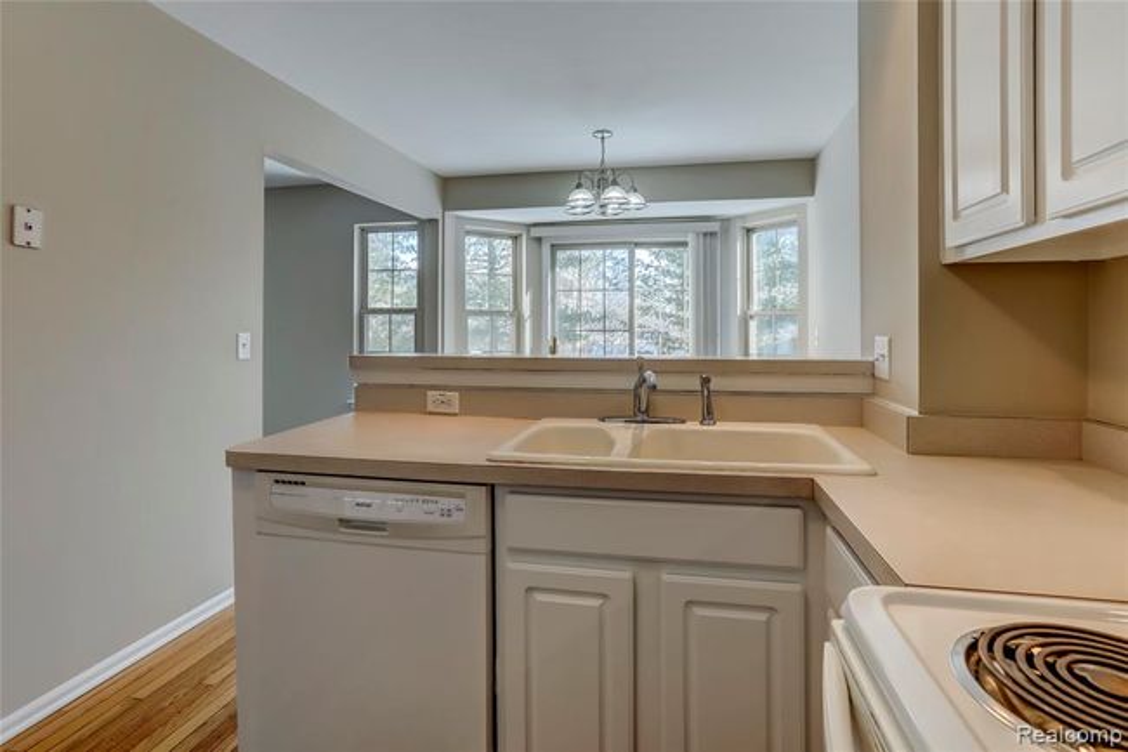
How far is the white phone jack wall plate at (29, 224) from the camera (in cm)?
183.0
